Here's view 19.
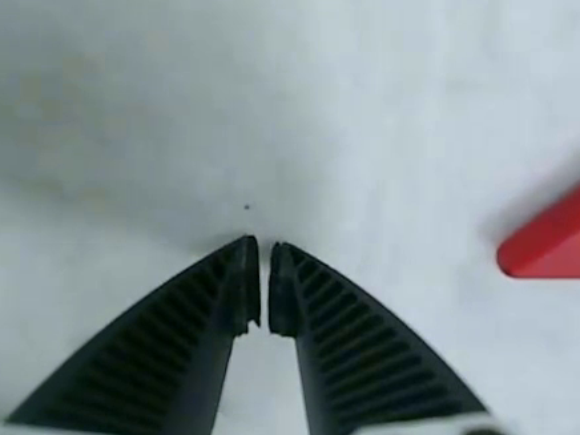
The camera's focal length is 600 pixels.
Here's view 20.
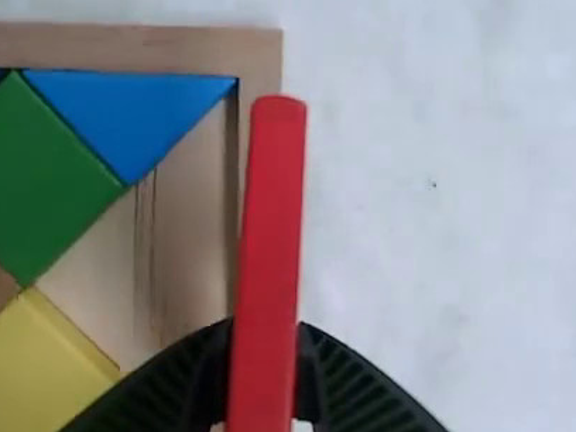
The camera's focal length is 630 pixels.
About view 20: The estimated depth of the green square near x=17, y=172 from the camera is 5.6 inches.
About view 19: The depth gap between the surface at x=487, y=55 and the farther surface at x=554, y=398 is 1.8 inches.
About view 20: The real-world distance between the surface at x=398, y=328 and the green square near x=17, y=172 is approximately 3.7 inches.
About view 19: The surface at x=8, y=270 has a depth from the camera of 5.2 inches.
